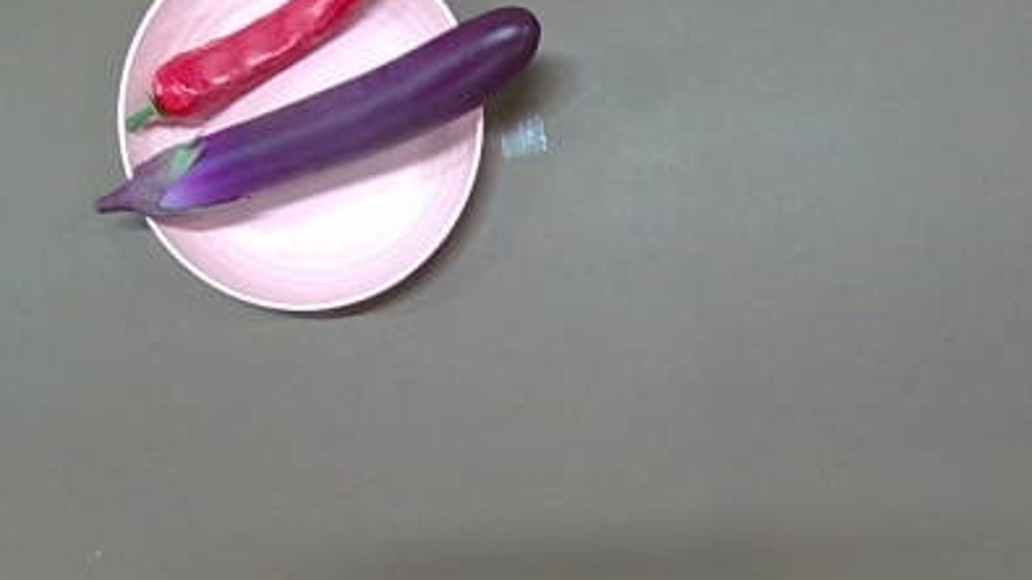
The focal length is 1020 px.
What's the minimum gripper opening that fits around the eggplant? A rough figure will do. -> 3 centimeters.
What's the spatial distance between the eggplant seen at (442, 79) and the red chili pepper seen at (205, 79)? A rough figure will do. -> 13 centimeters.
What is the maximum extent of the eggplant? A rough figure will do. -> 23 centimeters.
